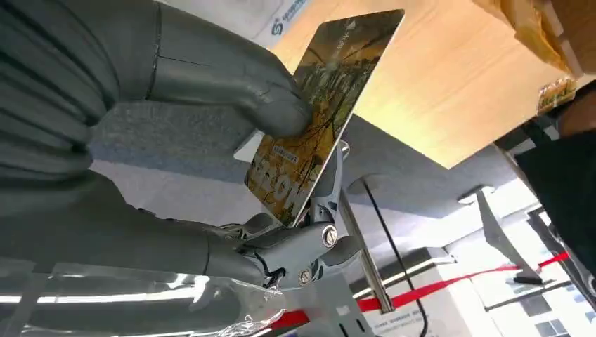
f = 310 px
The distance from the camera to pixel (571, 145) comes out to 61.3 cm.
The image puts pixel (549, 163) at a depth of 63.6 cm.
In camera coordinates, pixel (100, 137) has a depth of 114.6 cm.
In this image, the depth of pixel (542, 220) is roughly 436.9 cm.
Seen from the camera, of pixel (244, 214) and pixel (576, 196) the further one is pixel (244, 214).
In camera coordinates, pixel (547, 15) has a depth of 15.0 cm.
The actual distance between pixel (542, 220) and pixel (549, 163) is close to 485.5 cm.
